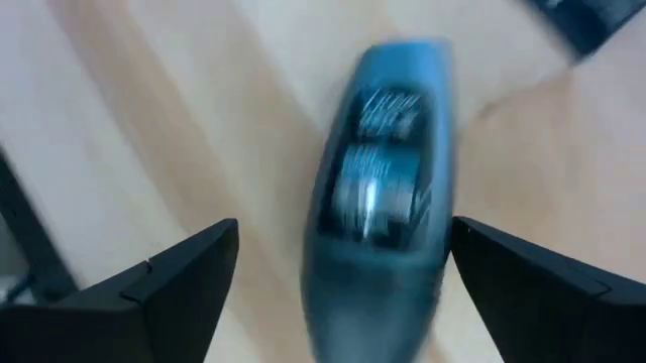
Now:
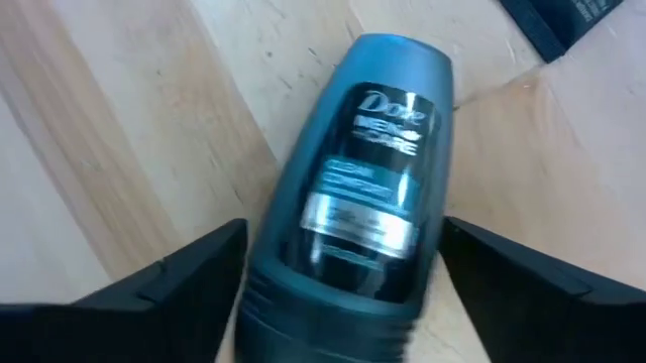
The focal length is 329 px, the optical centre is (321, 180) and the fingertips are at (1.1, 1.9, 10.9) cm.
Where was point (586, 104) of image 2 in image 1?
[616, 96]
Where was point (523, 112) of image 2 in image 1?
[554, 109]
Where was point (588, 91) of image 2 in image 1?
[618, 85]
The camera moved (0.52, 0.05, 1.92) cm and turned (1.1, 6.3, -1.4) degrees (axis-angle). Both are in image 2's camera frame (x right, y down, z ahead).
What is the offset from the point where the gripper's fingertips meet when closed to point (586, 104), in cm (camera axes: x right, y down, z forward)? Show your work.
In image 1: (616, 96)
Lens distortion: small
With the camera's turn undone = (616, 96) rotated by (-1.1, -6.3, 1.4) degrees = (557, 116)
Disparity in x = 557 − 586 = -29 px
Pixels from centre = 557 − 321 = 236 px
Depth = (focal length × move right − pixels from centre × move ahead) / disparity = (329 × 0.52 − 236 × 1.92) / (-29) = (171.08 − 453.12) / (-29) = -282.04 / (-29) = 9.7 cm
Right of the camera ≈ 8.0 cm
Down from the camera ≈ -2.3 cm
From the fingertips = (right, down, depth) − fingertips = (8.0, -2.3, 9.7) − (1.1, 1.9, 10.9) = (6.9, -4.2, -1.2) cm
Between the fingers? no
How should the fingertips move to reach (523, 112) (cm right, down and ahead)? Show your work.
In image 1: (554, 109)
Lens distortion: small
With the camera's turn undone = (554, 109) rotated by (-1.1, -6.3, 1.4) degrees = (504, 125)
Disparity in x = 504 − 523 = -19 px
Pixels from centre = 504 − 321 = 183 px
Depth = (focal length × move right − pixels from centre × move ahead) / disparity = (329 × 0.52 − 183 × 1.92) / (-19) = (171.08 − 351.36) / (-19) = -180.28 / (-19) = 9.5 cm
Right of the camera = (x − centre x) × depth / focal length = (523 − 321) × 9.5 / 329 = 5.8 cm
Down from the camera = (y − centre y) × depth / focal length = (112 − 180) × 9.5 / 329 = -2.0 cm
From the fingertips = (right, down, depth) − fingertips = (5.8, -2.0, 9.5) − (1.1, 1.9, 10.9) = (4.7, -3.9, -1.4) cm
Between the fingers? no
